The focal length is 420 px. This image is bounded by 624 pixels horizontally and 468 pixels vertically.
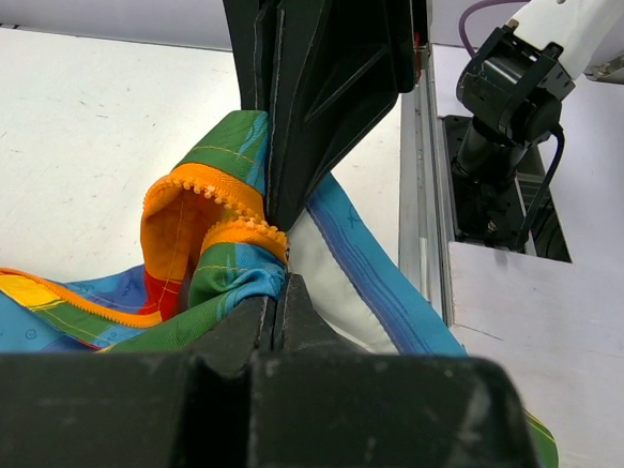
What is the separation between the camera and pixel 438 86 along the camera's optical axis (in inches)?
23.21

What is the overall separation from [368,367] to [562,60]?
401mm

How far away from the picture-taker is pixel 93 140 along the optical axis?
0.480m

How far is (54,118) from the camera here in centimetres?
50.1

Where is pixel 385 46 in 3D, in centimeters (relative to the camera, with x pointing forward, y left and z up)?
(15.8, -2.8, 7.0)

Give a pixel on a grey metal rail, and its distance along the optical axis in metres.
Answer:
(420, 190), 0.465 metres

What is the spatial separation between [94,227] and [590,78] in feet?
2.318

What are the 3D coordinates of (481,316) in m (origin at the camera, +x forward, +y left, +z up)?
(0.364, -0.145, -0.071)

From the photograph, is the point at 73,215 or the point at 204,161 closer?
the point at 204,161

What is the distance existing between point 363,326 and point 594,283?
0.336m

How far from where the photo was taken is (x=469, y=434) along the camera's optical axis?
0.102ft

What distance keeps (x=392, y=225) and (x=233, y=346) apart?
35.6cm

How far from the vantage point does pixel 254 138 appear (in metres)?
0.138

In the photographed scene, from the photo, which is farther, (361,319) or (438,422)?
(361,319)

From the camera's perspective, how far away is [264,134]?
0.140 m

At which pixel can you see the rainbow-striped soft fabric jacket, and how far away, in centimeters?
[226,281], 12.5 centimeters

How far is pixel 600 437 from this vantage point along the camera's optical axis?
309 millimetres

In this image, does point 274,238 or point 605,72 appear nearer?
point 274,238

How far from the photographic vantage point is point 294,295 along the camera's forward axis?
0.393 feet
